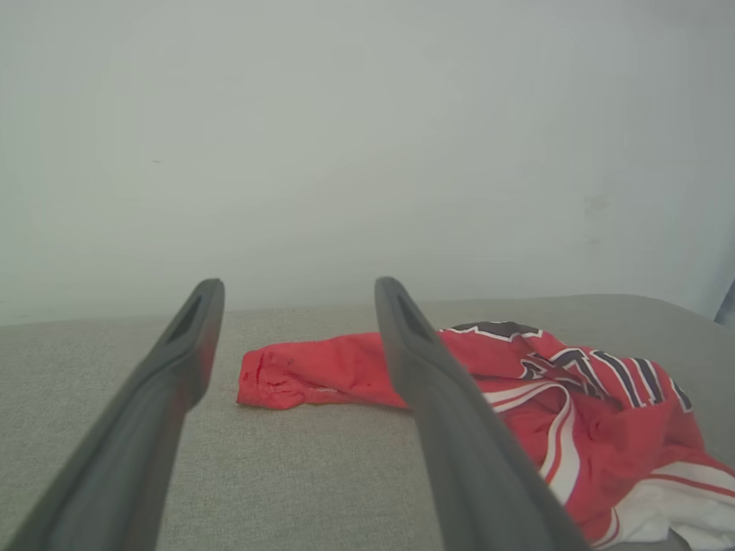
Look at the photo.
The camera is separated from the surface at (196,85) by 20 in.
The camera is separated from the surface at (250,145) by 22 in.
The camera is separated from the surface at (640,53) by 29 in.
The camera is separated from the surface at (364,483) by 11 in.
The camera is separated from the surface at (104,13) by 17 in.
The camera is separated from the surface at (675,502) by 11 in.
